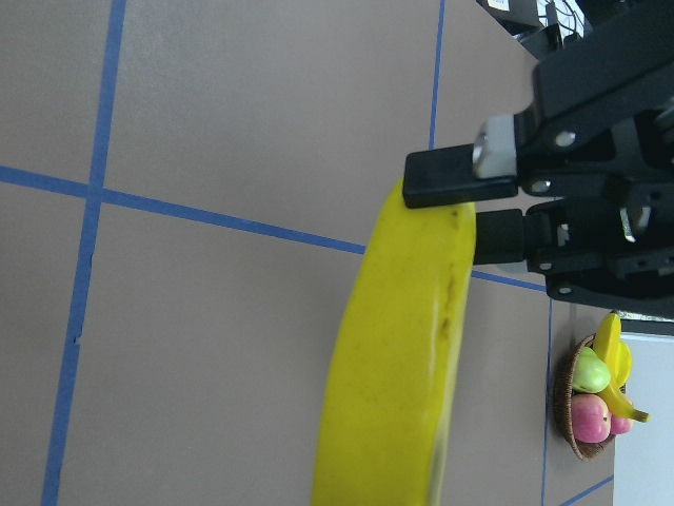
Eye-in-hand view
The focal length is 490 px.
Q: Between the spot at [303, 149] and the spot at [532, 415], which is at greater depth?
A: the spot at [532, 415]
Q: Say whether the spot at [18, 56] is located less than 200 mm from the camera that shot this. (yes/no)
A: no
Q: Guess how far the spot at [375, 67] is from the lens. No need to be exact.
A: 557 mm
Q: For this photo, is the spot at [496, 383] or the spot at [596, 37] closer to the camera?
A: the spot at [596, 37]
